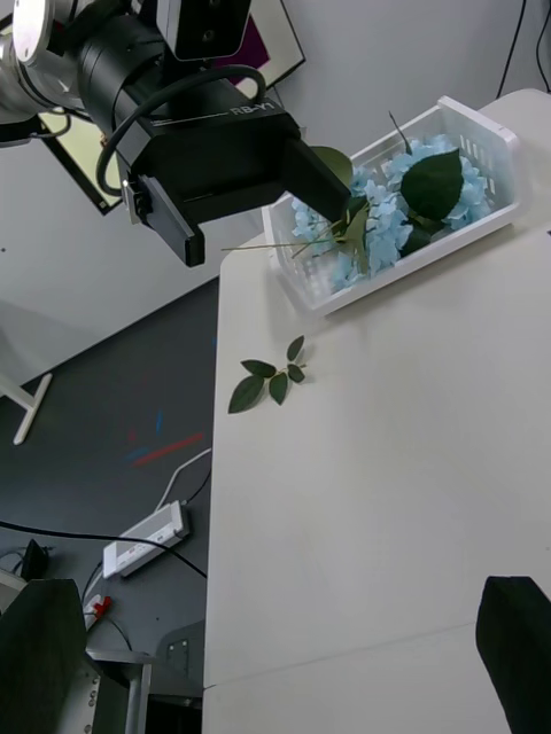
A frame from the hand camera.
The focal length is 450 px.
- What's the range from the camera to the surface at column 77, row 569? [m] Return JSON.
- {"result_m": 1.835}
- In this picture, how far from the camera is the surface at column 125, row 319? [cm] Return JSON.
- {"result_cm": 303.7}
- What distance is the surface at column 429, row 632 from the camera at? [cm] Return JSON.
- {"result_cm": 38.0}
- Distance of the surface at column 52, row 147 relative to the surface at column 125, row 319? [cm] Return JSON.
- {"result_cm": 149.9}
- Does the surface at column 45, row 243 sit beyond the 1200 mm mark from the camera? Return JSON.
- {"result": true}
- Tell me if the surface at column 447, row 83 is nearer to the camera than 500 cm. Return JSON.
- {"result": true}
